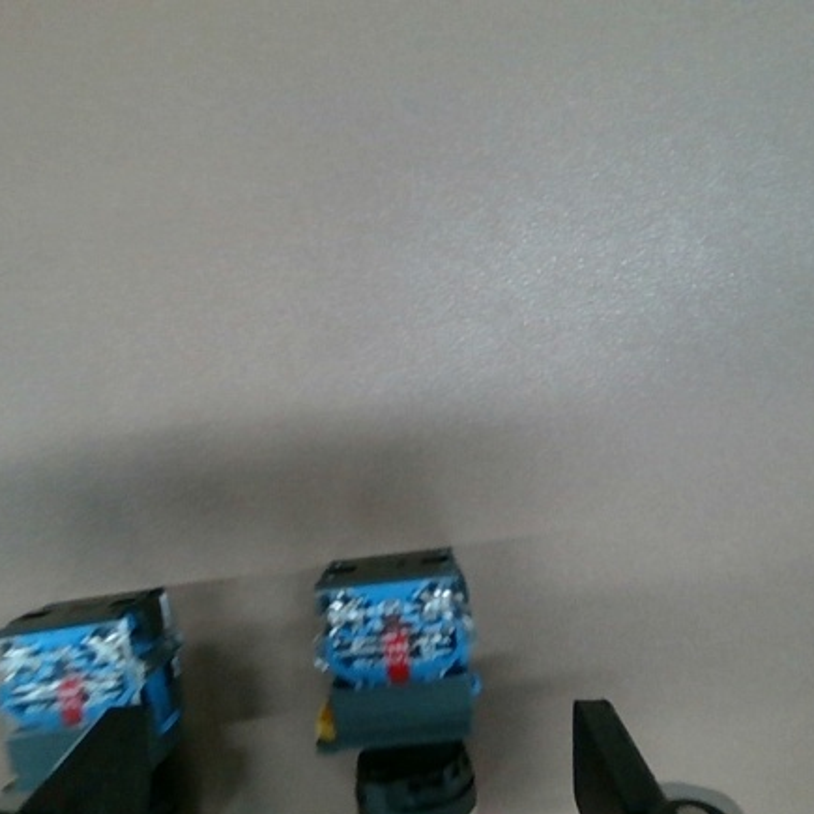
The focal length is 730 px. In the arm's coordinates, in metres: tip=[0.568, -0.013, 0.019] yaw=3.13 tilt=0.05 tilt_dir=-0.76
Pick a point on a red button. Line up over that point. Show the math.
Red button: pixel (408, 740)
Where the gripper would land: (362, 707)
Error right in the image ≈ 0.010 m
Error up in the image ≈ -0.008 m
Image right, in the arm's axes = (cos(yaw), sin(yaw)) = (cos(3.13), sin(3.13)) = (-1.000, 0.012)
Image up, in the arm's axes = (-sin(yaw), cos(yaw)) = (-0.012, -1.000)
Move = error right · image right + error up · image up = 0.010 · (-1.000, 0.012) + (-0.008) · (-0.012, -1.000) = (-0.010, 0.008) m
Goal = tip + move = (0.568, -0.013) + (-0.010, 0.008) = (0.558, -0.005) m
Length of the move = √((-0.010)² + 0.008²) = 0.013 m
Lined up already (within 0.02 m)? 0.013 < 0.02, so yes
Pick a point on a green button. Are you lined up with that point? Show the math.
Green button: pixel (87, 702)
Where the gripper would land: (362, 707)
Error right in the image ≈ -0.065 m
Error up in the image ≈ 0.001 m
Image right, in the arm's axes = (cos(yaw), sin(yaw)) = (cos(3.13), sin(3.13)) = (-1.000, 0.012)
Image up, in the arm's axes = (-sin(yaw), cos(yaw)) = (-0.012, -1.000)
Move = error right · image right + error up · image up = -0.065 · (-1.000, 0.012) + 0.001 · (-0.012, -1.000) = (0.065, -0.002) m
Goal = tip + move = (0.568, -0.013) + (0.065, -0.002) = (0.633, -0.015) m
Length of the move = √(0.065² + (-0.002)²) = 0.065 m
Lined up (within 0.02 m)? 0.065 ≥ 0.02, so no
